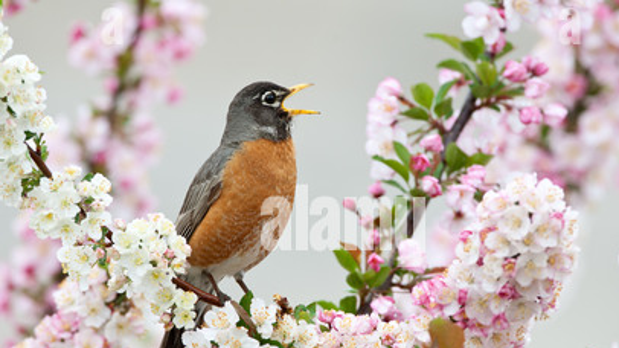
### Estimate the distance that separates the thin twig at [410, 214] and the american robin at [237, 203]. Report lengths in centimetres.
23.9 cm

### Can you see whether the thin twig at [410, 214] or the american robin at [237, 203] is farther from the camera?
The american robin

